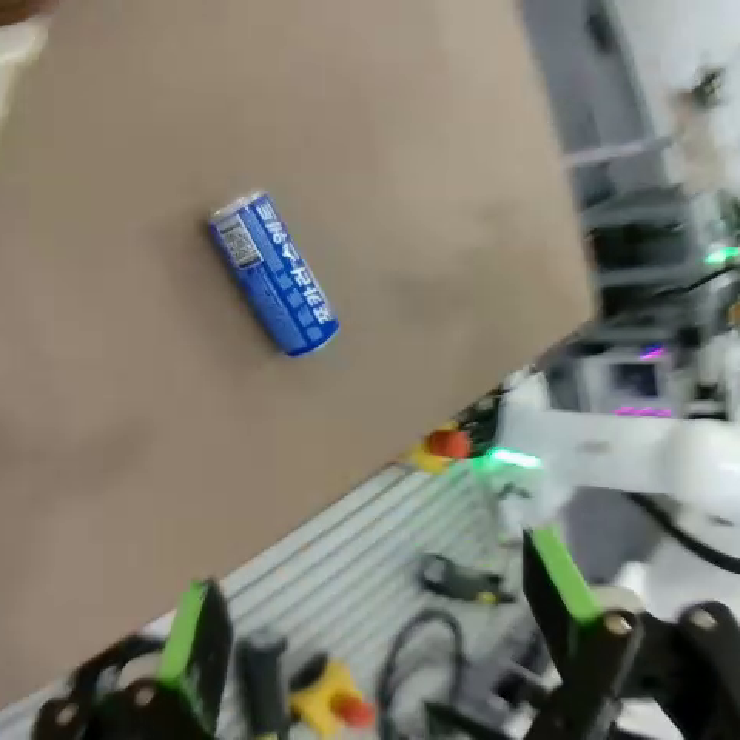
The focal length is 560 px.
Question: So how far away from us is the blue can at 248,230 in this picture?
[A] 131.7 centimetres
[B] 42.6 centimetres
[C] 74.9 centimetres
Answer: B

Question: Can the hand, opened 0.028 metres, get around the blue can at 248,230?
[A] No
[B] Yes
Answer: A

